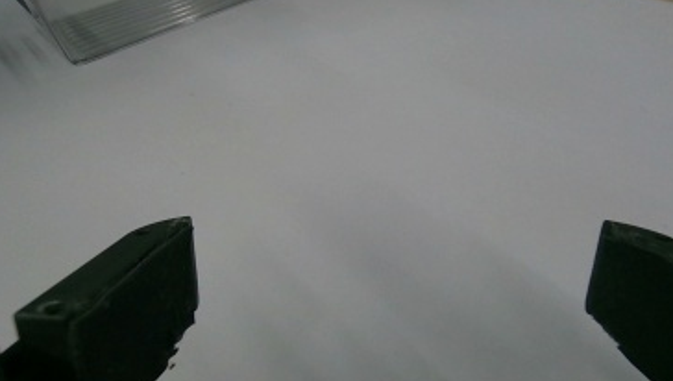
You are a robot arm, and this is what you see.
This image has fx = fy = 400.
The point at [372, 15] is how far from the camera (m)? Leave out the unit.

0.328

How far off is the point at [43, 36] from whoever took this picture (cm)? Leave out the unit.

34.5

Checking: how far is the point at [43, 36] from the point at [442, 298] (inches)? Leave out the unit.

15.1

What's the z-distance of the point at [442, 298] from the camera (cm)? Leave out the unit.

15.1

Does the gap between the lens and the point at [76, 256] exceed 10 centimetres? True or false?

True

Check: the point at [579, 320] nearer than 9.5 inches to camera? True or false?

True

